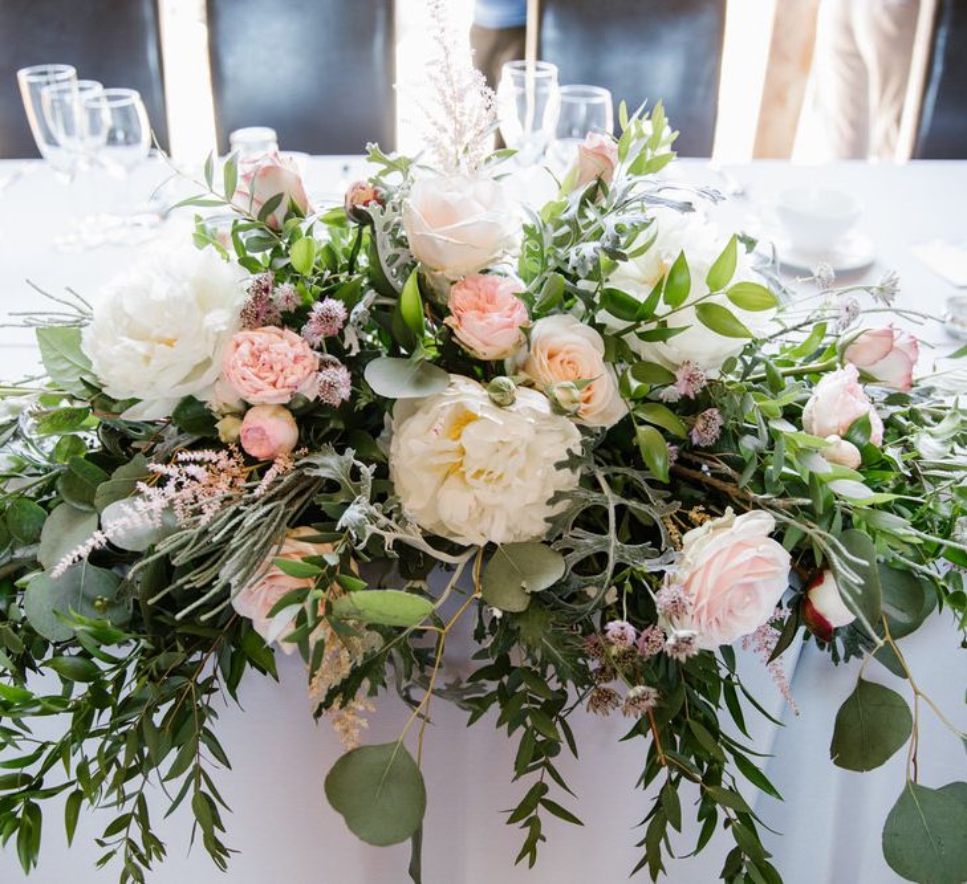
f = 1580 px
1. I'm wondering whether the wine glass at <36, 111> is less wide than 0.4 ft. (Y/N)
Y
